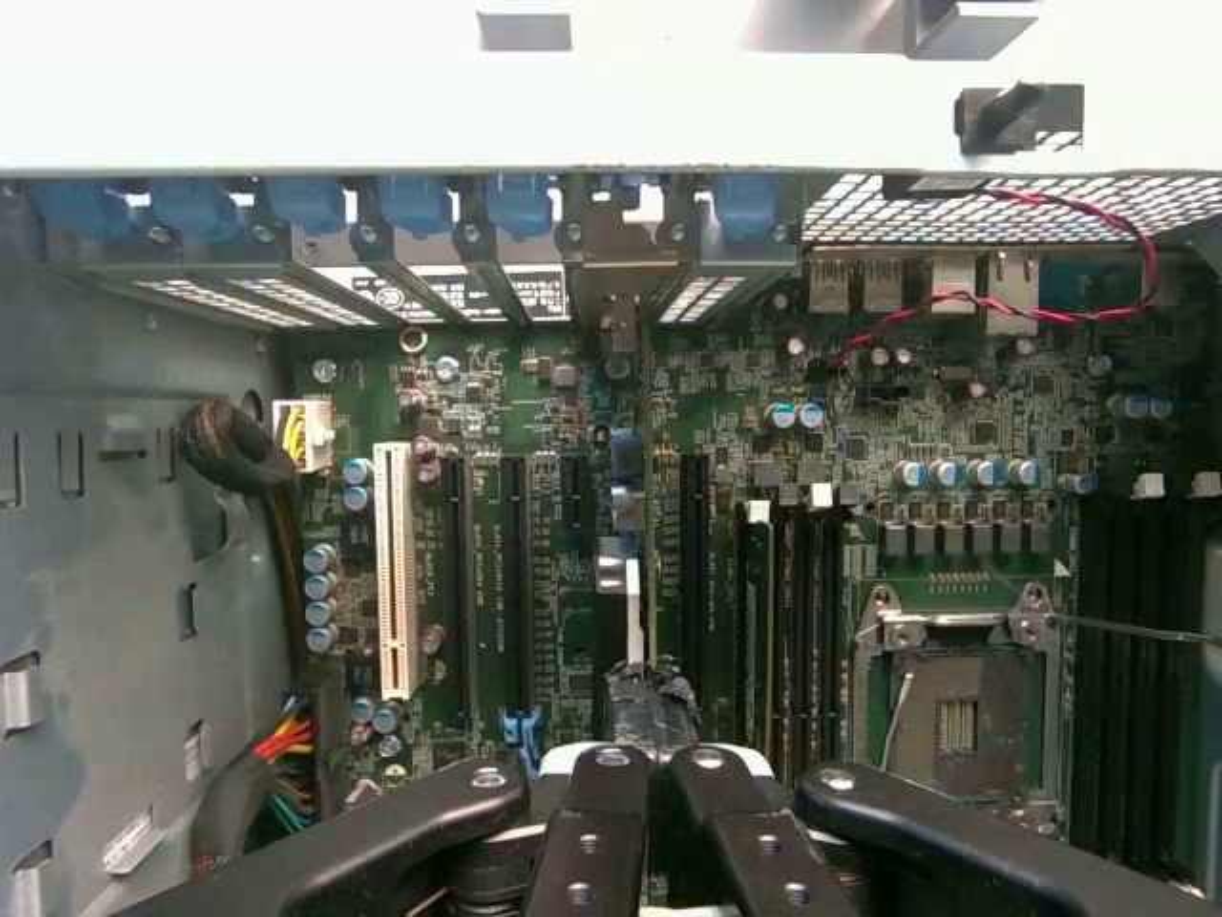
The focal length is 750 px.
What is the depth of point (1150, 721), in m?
0.271
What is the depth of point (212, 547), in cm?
21.5
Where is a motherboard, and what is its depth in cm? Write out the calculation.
Location: (846, 524)
Edges: (309, 552), (1080, 548)
Apparent size = sqrt((1080 - 309)^2 + (552 - 548)^2) = 771 px
Actual size ≈ 27.1 cm
Distance = focal length * actual size / apparent size = 750 * 27.1 / 771 = 26.4 cm
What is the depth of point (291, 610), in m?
0.258
